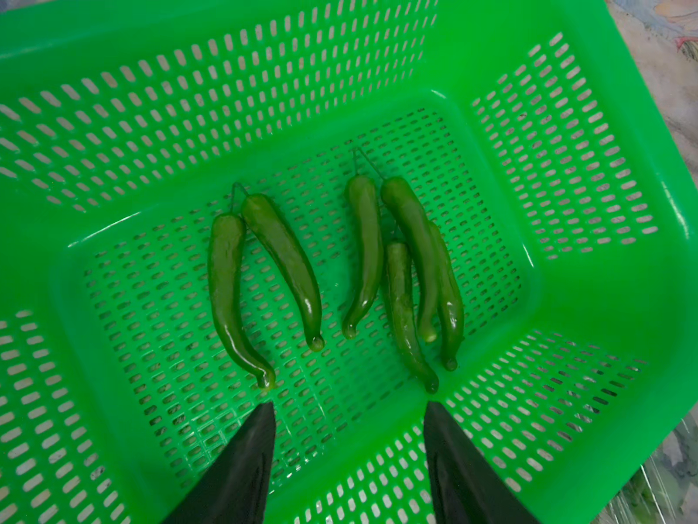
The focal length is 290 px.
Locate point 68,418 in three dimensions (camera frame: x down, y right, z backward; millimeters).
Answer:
(75, -144, -153)

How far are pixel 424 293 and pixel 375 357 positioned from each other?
0.06 metres

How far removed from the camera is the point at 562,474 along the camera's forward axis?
13.5 cm

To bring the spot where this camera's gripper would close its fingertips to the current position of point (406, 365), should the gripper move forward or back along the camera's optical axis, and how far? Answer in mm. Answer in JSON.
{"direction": "forward", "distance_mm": 105}

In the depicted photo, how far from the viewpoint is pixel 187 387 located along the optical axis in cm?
18.4

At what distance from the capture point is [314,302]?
18.3 cm

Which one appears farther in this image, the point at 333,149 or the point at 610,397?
the point at 333,149

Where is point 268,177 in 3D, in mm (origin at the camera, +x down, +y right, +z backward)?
(-55, -56, -203)

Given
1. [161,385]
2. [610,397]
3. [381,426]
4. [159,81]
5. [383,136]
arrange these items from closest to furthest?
[159,81]
[610,397]
[161,385]
[381,426]
[383,136]

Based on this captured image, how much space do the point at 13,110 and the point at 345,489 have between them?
22.9 cm

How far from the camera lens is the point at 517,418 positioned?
0.17 m

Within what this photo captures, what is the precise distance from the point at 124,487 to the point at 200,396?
5.1 centimetres

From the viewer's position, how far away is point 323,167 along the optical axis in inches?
8.35

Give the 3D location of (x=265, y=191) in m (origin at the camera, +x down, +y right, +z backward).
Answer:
(-0.045, -0.057, -0.202)

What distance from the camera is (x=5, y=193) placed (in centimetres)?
13.5

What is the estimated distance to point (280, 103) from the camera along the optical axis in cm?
17.5

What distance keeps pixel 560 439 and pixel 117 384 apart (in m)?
0.24

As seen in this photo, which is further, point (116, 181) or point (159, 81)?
point (116, 181)

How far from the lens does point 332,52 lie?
16.4 centimetres

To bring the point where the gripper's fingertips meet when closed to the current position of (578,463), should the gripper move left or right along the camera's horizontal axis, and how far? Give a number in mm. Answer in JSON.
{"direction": "right", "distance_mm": 105}

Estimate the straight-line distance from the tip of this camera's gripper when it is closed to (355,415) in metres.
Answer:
0.12

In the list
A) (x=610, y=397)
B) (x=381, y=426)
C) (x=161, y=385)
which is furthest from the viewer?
(x=381, y=426)

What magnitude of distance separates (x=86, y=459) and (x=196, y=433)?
50 millimetres

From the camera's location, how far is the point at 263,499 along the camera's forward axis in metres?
0.09

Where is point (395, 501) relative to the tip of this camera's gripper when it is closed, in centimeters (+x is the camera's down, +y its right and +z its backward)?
(7.0, 2.4, -6.0)

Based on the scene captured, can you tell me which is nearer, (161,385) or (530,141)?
(161,385)

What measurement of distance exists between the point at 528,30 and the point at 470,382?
217mm
